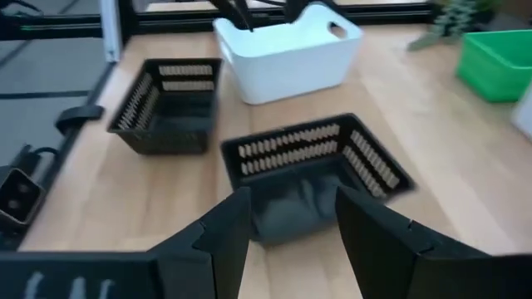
**Question:** If a pan meant to centre the bright green basket at pixel (494, 71) went the wrong way, which edge of the view would the bright green basket at pixel (494, 71) drift toward, left or right?
A) left
B) right
**Answer:** B

**Question:** Which side edge of the image, right or left, would the black basket at pixel (163, 120) reach first if pushed sideways along the shortest route out?
A) left
B) right
**Answer:** A

